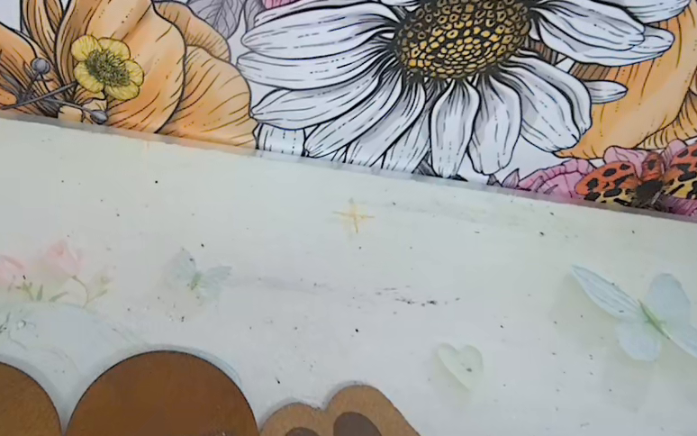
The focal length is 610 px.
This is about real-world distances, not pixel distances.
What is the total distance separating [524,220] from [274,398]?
0.296 m

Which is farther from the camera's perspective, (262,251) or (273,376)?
(262,251)

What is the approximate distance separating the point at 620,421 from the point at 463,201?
0.199m

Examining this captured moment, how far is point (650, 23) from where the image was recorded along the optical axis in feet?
1.680

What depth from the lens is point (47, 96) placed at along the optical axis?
19.22 inches

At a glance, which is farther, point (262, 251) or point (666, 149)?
point (666, 149)

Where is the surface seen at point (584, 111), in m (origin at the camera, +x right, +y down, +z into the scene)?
(0.203, -0.090, 0.570)

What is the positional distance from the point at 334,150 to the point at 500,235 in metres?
0.161

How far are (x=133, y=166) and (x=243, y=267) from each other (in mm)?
124

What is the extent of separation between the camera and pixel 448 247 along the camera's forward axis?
0.524m

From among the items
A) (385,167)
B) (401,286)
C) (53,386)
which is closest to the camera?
(53,386)

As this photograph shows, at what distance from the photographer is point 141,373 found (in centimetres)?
35.6

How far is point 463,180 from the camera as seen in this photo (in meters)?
0.617

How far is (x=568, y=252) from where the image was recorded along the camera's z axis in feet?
1.855

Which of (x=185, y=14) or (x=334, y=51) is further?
(x=334, y=51)

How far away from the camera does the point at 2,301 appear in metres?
0.366

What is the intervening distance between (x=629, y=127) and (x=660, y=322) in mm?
162

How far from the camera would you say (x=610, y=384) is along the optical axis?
1.589 feet

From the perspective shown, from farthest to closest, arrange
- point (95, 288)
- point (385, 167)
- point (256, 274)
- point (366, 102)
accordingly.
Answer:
point (385, 167) → point (366, 102) → point (256, 274) → point (95, 288)

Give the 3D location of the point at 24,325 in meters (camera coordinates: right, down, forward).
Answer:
(-0.205, 0.063, 0.361)

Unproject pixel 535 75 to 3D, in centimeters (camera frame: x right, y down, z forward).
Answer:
(15.1, -11.4, 53.3)

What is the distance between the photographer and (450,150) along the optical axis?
0.585m

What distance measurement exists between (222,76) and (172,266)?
0.162 metres
